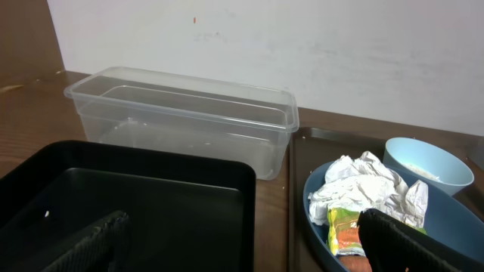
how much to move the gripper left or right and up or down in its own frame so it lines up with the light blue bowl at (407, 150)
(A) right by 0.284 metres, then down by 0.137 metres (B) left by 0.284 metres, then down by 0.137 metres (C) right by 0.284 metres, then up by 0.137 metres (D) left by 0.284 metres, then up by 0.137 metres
(A)

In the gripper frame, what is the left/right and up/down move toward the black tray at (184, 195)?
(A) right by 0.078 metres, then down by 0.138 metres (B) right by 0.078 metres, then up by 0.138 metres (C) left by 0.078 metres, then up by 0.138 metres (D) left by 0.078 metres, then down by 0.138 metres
(D)

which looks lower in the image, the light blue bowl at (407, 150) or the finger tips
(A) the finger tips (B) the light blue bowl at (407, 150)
(A)

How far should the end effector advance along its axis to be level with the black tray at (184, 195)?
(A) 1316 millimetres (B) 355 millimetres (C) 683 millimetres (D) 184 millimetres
(D)

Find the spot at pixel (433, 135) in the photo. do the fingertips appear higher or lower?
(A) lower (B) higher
(A)

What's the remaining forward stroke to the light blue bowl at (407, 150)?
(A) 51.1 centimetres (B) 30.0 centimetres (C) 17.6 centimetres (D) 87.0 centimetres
(B)

